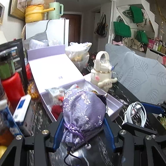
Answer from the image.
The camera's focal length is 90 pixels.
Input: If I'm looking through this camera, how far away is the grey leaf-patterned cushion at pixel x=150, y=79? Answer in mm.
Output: about 466 mm
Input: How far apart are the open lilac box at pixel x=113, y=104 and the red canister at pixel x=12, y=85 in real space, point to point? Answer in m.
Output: about 0.372 m
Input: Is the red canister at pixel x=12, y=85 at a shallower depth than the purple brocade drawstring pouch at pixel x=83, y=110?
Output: nope
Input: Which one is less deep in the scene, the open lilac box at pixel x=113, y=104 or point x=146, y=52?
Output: the open lilac box at pixel x=113, y=104
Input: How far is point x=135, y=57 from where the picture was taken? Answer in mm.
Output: about 565 mm
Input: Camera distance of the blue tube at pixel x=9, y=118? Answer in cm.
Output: about 15.5 cm
